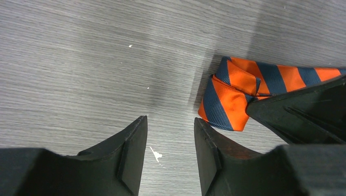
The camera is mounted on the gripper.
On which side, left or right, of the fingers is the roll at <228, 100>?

Right.

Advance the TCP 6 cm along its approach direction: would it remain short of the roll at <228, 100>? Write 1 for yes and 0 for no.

0

